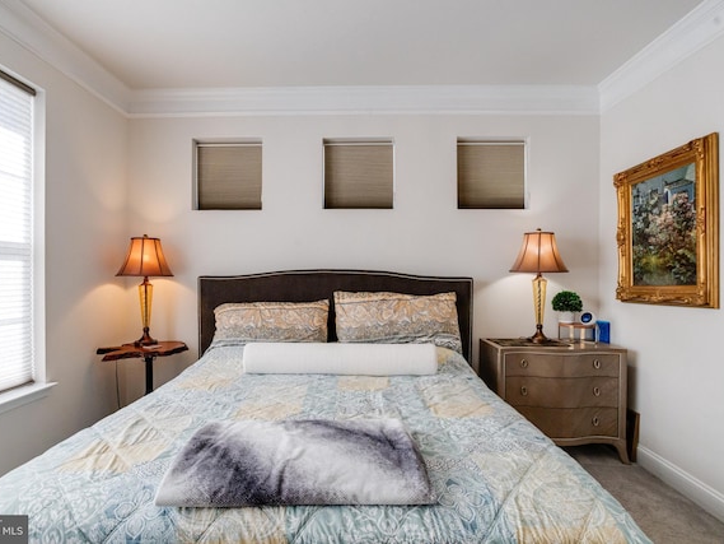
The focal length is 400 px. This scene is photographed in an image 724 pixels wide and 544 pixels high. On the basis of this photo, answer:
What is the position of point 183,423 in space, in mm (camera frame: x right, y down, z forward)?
(-667, 567, 1456)

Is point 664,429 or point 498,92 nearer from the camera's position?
point 664,429

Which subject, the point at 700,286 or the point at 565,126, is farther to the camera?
the point at 565,126

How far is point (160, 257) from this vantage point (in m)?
2.77

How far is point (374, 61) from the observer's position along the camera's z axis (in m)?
2.62

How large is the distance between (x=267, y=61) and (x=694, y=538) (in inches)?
137

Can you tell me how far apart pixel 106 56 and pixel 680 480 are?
4345mm

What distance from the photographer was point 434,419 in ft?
5.06

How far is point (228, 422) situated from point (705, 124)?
2.77m

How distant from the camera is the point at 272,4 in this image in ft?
6.71

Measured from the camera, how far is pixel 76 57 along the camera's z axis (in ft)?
8.03

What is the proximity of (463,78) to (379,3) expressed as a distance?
1.05 metres

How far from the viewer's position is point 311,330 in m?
2.61

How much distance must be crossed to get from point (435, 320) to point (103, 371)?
7.82 ft

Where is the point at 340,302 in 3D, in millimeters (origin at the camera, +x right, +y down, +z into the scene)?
(-151, 210, 2711)

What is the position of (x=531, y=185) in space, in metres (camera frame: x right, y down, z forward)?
(1.30, -0.67, 3.09)

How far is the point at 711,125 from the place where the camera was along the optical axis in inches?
84.6

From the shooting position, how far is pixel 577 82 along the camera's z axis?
2972 mm

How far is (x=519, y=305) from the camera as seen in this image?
3073 millimetres

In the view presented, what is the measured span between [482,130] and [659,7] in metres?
1.17
